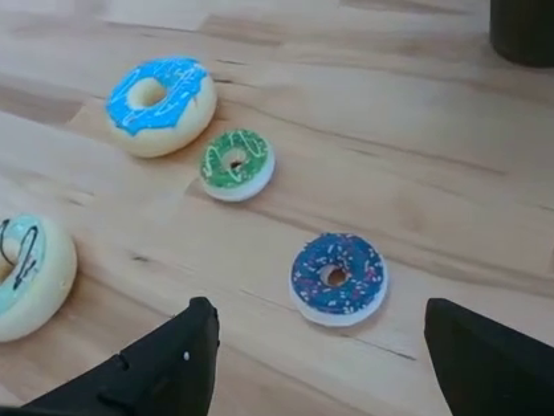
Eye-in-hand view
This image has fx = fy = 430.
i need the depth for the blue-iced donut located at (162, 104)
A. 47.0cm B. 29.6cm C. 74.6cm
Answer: B
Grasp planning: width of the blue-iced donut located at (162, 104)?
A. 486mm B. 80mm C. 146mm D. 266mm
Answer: B
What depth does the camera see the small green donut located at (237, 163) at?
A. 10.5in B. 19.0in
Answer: A
